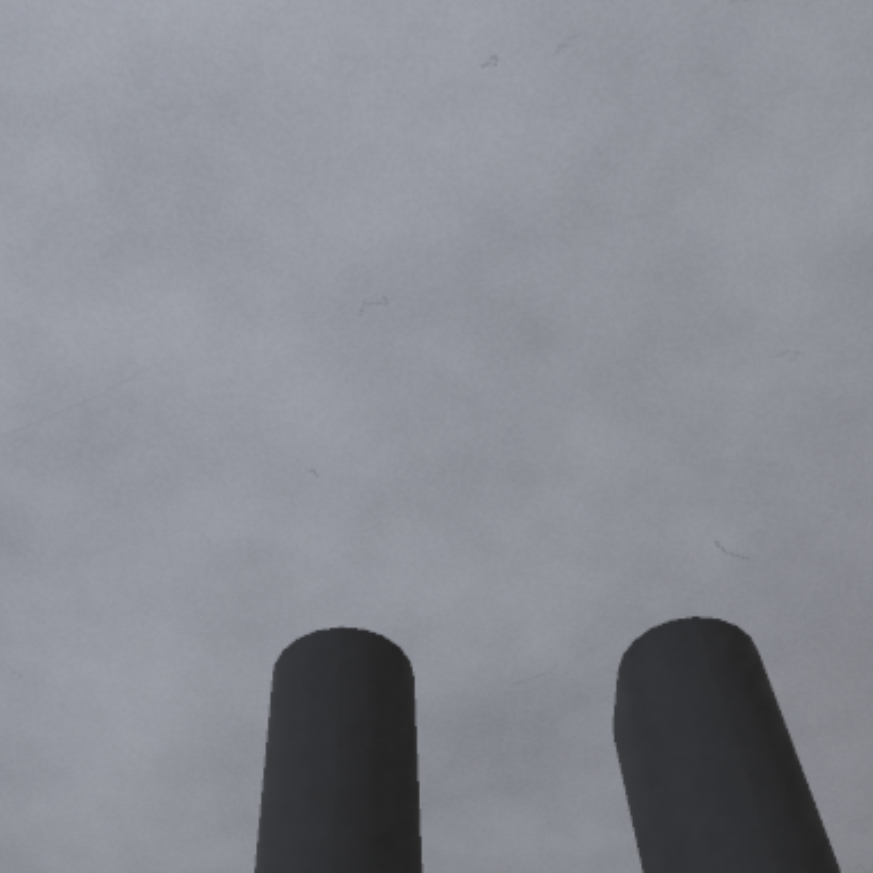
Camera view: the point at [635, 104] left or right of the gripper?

Hmm, right.

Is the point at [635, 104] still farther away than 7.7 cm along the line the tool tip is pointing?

yes

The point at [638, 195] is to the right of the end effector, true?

yes

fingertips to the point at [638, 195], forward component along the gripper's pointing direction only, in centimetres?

Around 12 cm to go.

